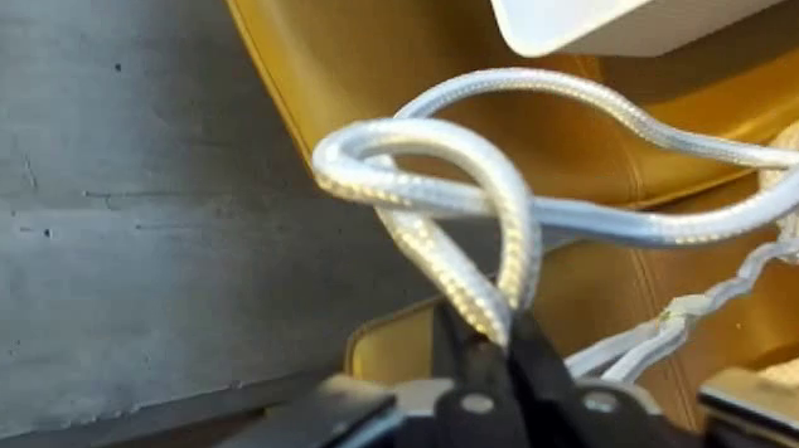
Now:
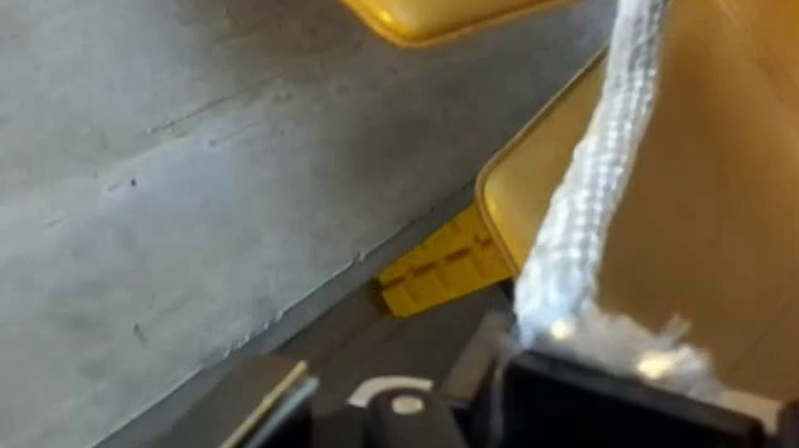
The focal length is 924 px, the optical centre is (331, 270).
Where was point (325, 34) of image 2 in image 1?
[288, 175]
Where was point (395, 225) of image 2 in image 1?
[286, 369]
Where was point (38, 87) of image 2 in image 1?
out of view
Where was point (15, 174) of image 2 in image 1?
out of view
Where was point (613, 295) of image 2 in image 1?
out of view
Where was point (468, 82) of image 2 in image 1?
[406, 267]
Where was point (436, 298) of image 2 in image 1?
out of view
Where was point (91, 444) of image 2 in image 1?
out of view
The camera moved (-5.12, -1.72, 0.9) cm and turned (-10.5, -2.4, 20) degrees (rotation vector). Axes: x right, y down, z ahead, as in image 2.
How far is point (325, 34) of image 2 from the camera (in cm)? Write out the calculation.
In image 1: (288, 175)
Lens distortion: small
With the camera's turn undone = (288, 175) rotated by (10.5, 2.4, -20) degrees = (264, 17)
Disparity in x = 264 - 325 = -61 px
Pixels from centre = 264 - 331 = -67 px
Depth = (focal length * move right - pixels from centre * move ahead) / disparity = (924 * (-5.12) - (-67) * 0.9) / (-61) = (-4730.88 - (-60.3)) / (-61) = -4670.58 / (-61) = 76.6 cm
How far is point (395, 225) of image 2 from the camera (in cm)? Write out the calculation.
In image 1: (286, 369)
Lens distortion: small
With the camera's turn undone = (286, 369) rotated by (10.5, 2.4, -20) degrees = (331, 205)
Disparity in x = 331 - 395 = -64 px
Pixels from centre = 331 - 331 = 0 px
Depth = (focal length * move right - pixels from centre * move ahead) / disparity = (924 * (-5.12) - 0 * 0.9) / (-64) = (-4730.88 - 0) / (-64) = -4730.88 / (-64) = 73.9 cm
